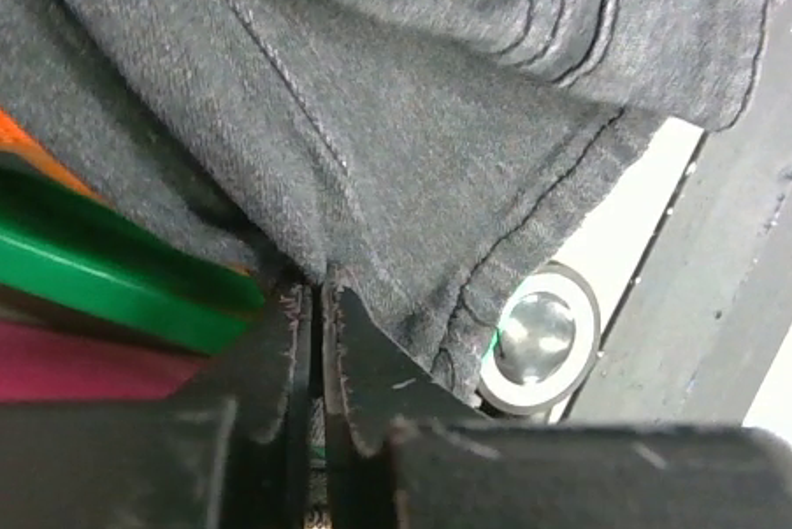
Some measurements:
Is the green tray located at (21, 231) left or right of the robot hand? left
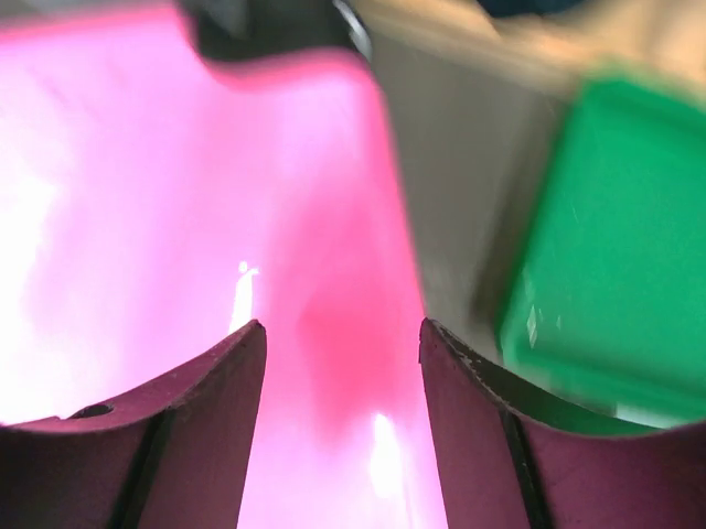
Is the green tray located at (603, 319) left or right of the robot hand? right
